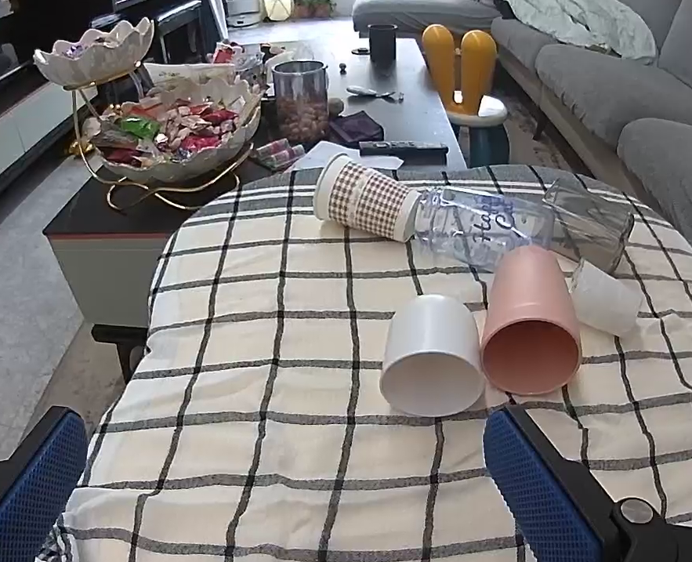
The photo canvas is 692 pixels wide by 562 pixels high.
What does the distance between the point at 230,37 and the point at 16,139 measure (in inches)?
100.82

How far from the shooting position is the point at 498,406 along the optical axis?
0.326 meters

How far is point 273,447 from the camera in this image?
0.994 feet

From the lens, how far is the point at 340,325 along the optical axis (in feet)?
1.275

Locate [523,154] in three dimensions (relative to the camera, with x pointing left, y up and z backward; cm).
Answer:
(-68.1, 47.0, -170.0)

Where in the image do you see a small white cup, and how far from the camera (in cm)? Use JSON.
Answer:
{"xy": [604, 296], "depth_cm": 35.4}

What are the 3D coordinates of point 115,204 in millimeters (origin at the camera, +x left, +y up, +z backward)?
(377, 127, -722)

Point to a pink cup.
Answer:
[530, 325]

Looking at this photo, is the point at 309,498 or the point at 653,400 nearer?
the point at 309,498

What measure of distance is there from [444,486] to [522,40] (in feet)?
6.468

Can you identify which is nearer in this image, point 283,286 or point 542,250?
point 542,250

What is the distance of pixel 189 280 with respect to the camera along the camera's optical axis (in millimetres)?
434

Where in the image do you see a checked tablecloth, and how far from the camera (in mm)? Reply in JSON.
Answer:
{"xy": [291, 525], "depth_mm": 260}

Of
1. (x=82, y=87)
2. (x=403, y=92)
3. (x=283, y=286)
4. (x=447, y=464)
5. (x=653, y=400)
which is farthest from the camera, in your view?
(x=403, y=92)

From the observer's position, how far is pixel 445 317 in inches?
12.31

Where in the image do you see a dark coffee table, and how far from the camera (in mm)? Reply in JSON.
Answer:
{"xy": [134, 219], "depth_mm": 684}

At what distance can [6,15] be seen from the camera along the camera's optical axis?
1633 millimetres

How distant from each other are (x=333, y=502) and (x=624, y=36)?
6.942 feet

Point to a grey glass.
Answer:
(588,221)

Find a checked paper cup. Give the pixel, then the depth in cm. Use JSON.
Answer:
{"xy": [364, 208], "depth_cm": 44.8}

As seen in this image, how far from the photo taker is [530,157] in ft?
5.530

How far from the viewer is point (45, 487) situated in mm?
74

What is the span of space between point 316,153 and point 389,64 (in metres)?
0.669
